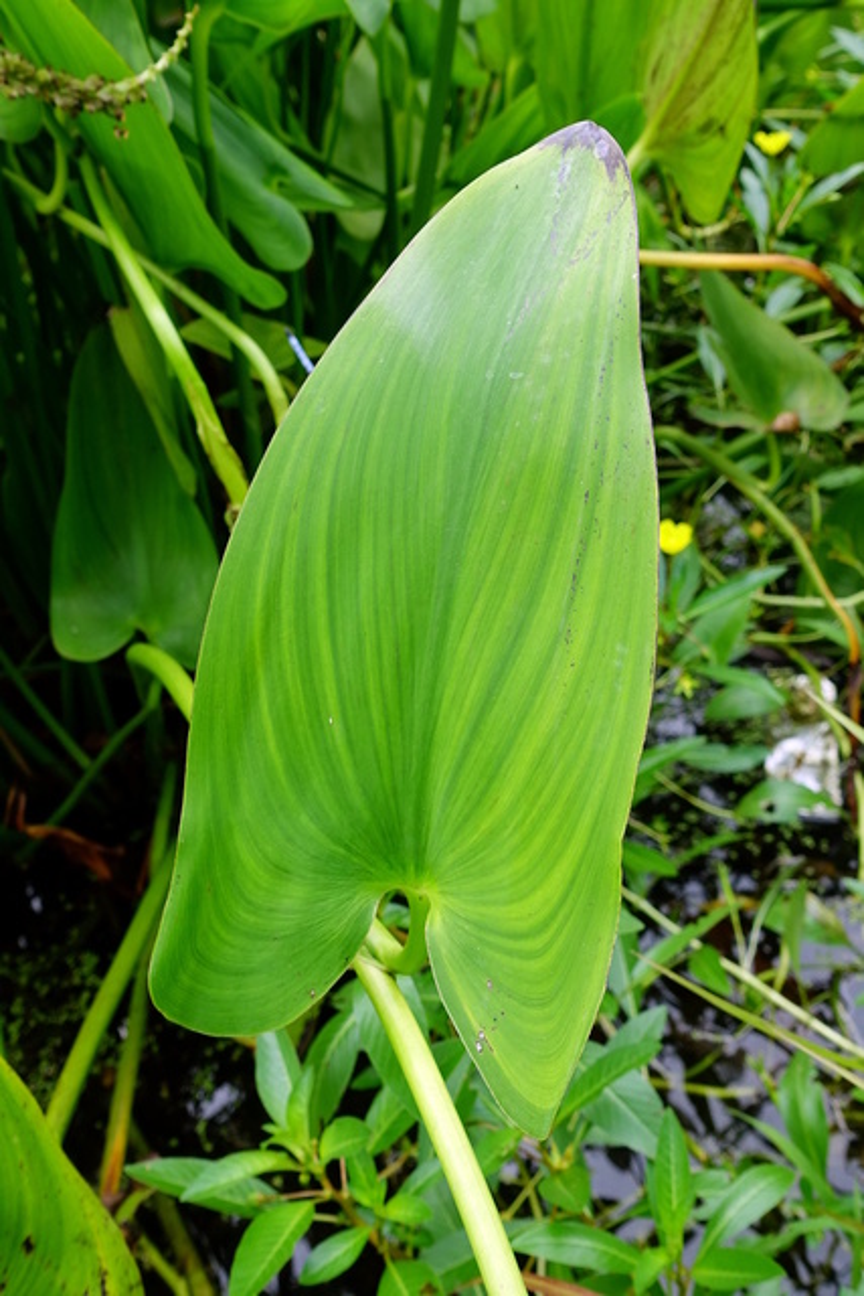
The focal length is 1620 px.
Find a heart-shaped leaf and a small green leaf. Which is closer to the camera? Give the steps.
Heart-shaped leaf: pixel (436, 642), depth ≈ 29.4 cm
Small green leaf: pixel (124, 525), depth ≈ 47.2 cm
Compare the depths: 29.4 < 47.2
Closer: heart-shaped leaf
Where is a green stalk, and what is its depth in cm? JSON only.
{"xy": [114, 975], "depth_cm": 44.7}
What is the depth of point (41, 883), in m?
0.53
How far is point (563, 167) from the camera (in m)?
0.28
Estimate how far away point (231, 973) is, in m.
0.31
